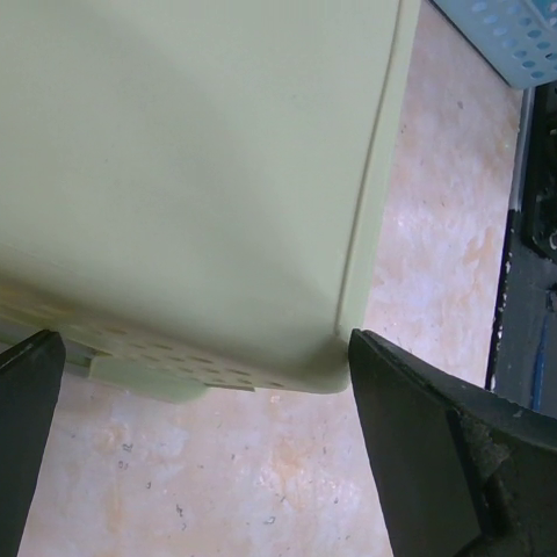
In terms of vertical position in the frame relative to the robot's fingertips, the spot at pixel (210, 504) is further down.
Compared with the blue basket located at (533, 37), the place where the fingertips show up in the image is lower.
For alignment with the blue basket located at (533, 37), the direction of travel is right.
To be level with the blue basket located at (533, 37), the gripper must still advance 27.5 centimetres.
